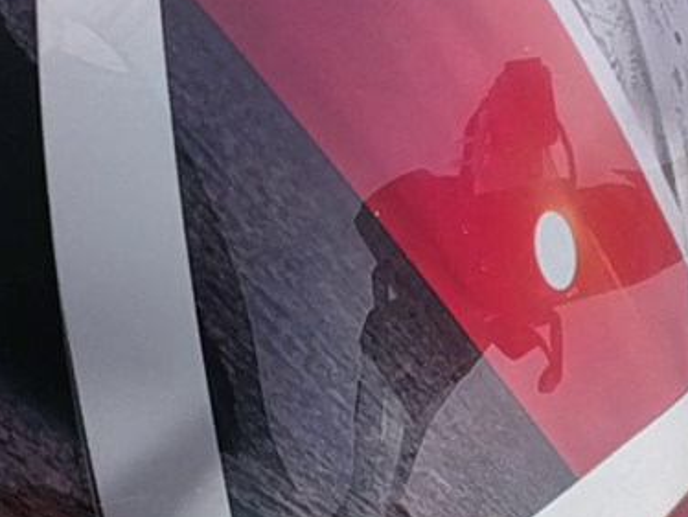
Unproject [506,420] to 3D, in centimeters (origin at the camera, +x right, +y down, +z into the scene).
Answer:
(4.7, 4.6, 17.2)

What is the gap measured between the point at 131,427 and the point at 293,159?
63 millimetres

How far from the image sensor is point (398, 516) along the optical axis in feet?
0.462

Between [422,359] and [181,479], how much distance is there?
2.63 inches

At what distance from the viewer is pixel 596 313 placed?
21.3 centimetres

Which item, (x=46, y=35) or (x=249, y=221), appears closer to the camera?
(x=46, y=35)

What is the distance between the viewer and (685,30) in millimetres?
360

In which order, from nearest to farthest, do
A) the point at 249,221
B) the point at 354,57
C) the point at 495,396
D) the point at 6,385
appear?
the point at 6,385
the point at 249,221
the point at 354,57
the point at 495,396

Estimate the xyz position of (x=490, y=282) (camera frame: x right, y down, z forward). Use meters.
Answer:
(0.041, 0.007, 0.171)

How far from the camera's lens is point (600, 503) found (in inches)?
8.29

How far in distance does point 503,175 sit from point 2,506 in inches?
6.04

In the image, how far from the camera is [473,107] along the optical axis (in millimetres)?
175

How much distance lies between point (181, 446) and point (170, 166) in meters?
0.051

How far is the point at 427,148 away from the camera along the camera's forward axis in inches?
6.26

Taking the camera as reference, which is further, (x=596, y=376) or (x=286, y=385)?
(x=596, y=376)

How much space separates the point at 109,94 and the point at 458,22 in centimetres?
11.2

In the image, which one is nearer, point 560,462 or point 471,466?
point 471,466

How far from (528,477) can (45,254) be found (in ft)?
0.495

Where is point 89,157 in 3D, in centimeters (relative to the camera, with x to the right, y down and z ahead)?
(-4.3, -1.7, 10.0)

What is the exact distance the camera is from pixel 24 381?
8.9cm

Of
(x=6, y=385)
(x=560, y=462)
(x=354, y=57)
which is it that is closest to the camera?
(x=6, y=385)

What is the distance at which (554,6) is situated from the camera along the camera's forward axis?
22.0 cm

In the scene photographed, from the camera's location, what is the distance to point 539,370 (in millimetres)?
185
